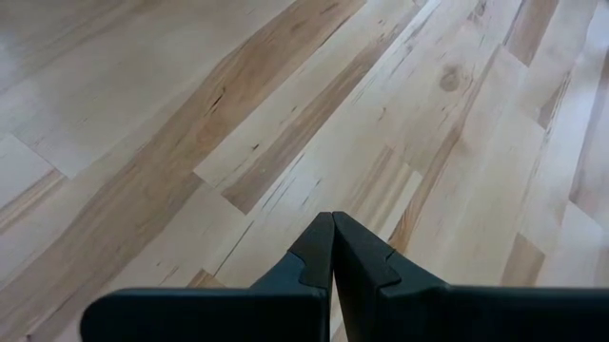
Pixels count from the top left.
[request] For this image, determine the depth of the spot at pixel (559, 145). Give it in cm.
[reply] 30.8 centimetres
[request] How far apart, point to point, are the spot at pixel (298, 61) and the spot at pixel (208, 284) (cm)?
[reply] 17.7 centimetres
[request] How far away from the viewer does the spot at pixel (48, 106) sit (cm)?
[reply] 18.2 centimetres
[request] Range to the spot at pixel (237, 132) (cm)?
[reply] 21.2 centimetres
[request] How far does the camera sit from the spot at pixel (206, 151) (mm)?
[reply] 202 millimetres
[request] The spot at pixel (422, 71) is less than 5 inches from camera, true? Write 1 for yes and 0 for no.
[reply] 0
